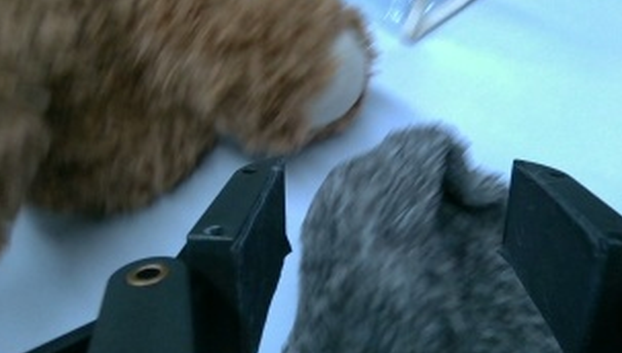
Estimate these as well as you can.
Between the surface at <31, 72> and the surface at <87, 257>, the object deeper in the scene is the surface at <87, 257>.
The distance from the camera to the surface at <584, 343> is 2.7 in.
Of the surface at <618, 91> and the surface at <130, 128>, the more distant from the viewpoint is the surface at <618, 91>.
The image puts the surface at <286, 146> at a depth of 7.9 in.
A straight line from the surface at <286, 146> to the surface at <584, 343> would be 5.9 in long.
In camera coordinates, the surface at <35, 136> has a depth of 7.1 in.
